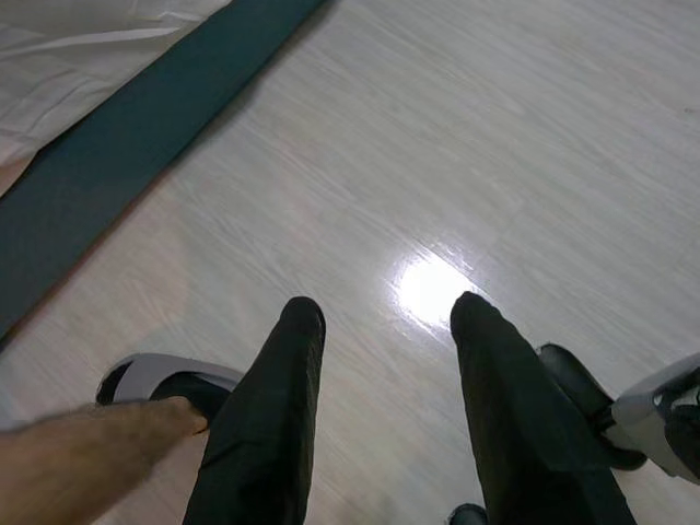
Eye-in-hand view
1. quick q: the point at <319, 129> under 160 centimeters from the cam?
Yes
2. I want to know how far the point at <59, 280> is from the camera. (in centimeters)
Around 74.8 centimeters
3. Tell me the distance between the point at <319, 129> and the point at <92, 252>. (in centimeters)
Around 44.1 centimeters
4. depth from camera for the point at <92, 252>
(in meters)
Around 0.755 meters
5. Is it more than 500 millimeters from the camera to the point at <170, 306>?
Yes
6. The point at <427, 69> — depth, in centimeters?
Around 77.8 centimeters
